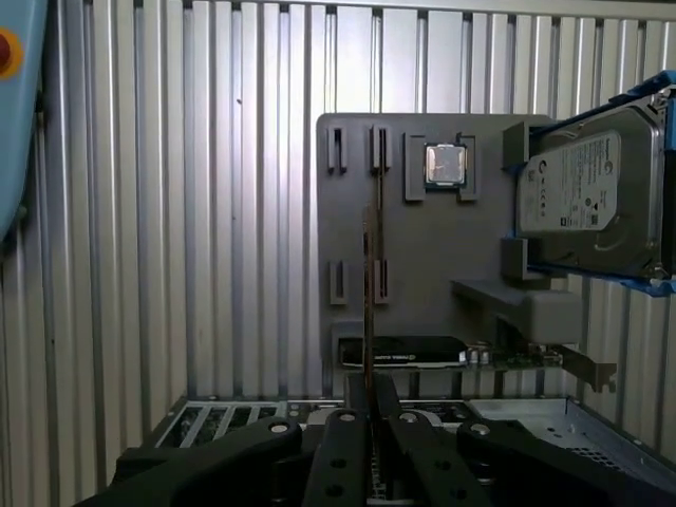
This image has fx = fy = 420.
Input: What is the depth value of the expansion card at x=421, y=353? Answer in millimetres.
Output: 293
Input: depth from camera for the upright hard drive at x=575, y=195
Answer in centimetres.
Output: 27.9
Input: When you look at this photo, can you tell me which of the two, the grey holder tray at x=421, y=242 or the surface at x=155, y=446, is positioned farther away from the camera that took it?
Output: grey holder tray at x=421, y=242
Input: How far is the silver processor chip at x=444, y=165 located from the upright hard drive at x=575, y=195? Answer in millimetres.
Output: 103
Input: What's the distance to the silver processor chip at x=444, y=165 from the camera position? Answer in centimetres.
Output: 34.3
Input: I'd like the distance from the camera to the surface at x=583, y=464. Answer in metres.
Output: 0.086
